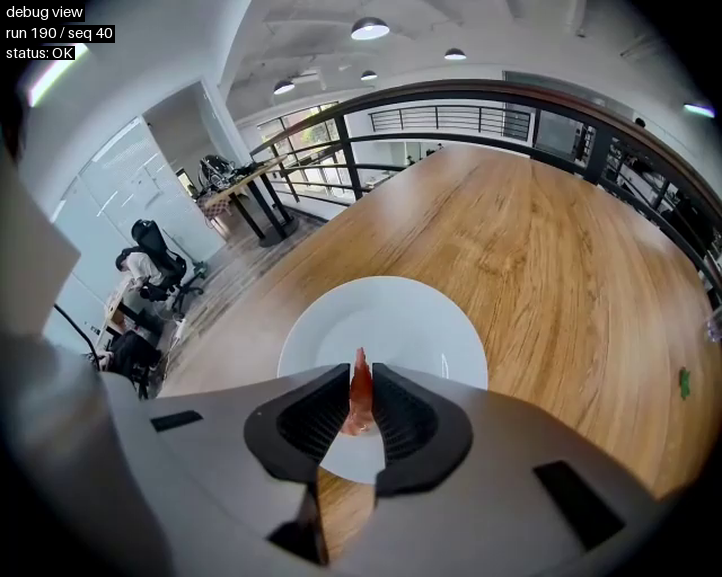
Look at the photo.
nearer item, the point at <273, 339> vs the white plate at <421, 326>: The white plate at <421, 326>
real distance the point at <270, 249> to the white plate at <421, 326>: 75.4 inches
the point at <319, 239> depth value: 9.6 inches
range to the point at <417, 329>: 5.1 inches
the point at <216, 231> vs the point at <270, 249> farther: The point at <216, 231>
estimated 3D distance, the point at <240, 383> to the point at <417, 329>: 7.0 inches
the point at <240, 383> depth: 5.4 inches
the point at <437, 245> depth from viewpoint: 7.1 inches
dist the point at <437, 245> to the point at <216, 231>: 118.3 inches
